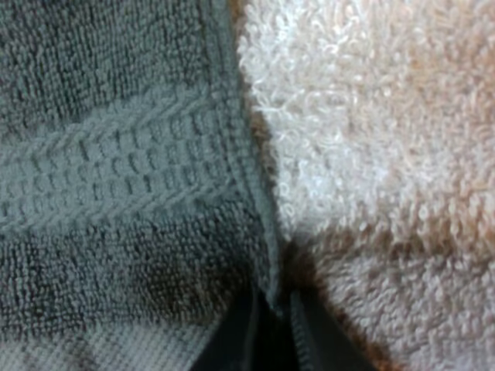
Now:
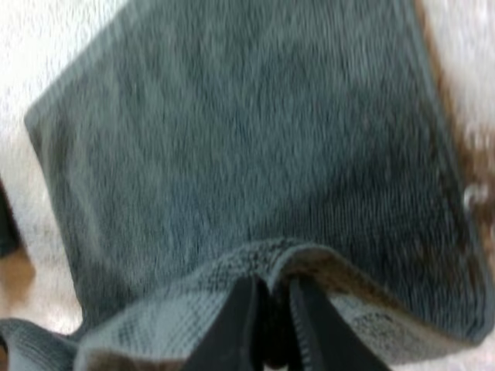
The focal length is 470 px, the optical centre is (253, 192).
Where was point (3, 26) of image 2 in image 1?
out of view
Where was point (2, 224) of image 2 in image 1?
out of view
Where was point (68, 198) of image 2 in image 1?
out of view
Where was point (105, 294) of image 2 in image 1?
out of view
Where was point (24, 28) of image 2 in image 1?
out of view
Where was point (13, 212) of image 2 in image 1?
out of view
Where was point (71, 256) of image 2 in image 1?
out of view
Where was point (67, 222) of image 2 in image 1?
out of view
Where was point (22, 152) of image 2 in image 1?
out of view
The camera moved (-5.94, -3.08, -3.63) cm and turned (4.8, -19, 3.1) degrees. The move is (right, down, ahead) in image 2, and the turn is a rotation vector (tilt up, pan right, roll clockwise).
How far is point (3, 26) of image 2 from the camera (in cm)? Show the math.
In image 1: out of view, so can't triangulate
Depth by eye ≈ 32.2 cm
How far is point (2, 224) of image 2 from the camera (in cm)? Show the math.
In image 1: out of view, so can't triangulate
Depth by eye ≈ 39.5 cm
